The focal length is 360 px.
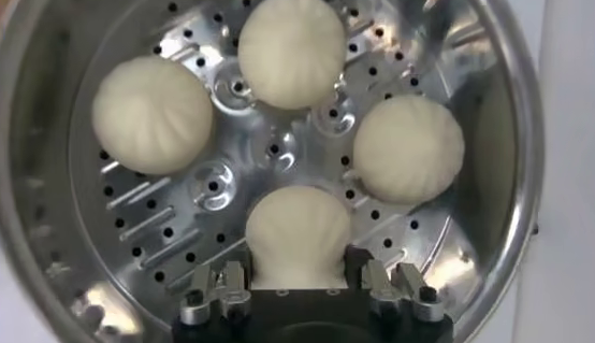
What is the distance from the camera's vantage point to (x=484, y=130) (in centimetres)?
22.7

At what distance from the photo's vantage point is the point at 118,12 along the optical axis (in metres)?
0.236

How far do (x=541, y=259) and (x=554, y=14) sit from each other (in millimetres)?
295

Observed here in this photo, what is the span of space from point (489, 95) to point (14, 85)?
268 mm

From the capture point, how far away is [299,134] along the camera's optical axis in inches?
10.00

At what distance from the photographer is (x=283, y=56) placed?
0.692 ft

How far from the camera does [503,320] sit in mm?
420

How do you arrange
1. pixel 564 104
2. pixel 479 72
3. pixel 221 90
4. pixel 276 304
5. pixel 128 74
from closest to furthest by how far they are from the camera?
pixel 276 304
pixel 128 74
pixel 479 72
pixel 221 90
pixel 564 104

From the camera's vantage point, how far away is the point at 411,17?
250 millimetres

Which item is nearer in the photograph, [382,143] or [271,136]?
[382,143]

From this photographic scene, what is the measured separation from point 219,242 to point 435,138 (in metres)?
0.158

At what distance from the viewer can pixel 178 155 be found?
8.42 inches

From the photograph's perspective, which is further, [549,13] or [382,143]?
[549,13]

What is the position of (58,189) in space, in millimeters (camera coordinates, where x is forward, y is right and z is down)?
(214, -150, 11)

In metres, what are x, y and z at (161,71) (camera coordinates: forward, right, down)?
(0.208, -0.081, -0.060)

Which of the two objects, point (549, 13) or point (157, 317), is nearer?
point (157, 317)

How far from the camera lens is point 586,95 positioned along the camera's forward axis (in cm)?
41.1

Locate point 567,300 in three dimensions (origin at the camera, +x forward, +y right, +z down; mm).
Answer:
(385, 288, 138)

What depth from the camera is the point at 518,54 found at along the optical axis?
204 millimetres

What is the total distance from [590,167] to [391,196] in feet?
1.092

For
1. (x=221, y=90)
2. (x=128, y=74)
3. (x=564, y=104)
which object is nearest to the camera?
(x=128, y=74)

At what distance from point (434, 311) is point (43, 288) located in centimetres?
18.0

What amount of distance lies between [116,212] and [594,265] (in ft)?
1.562
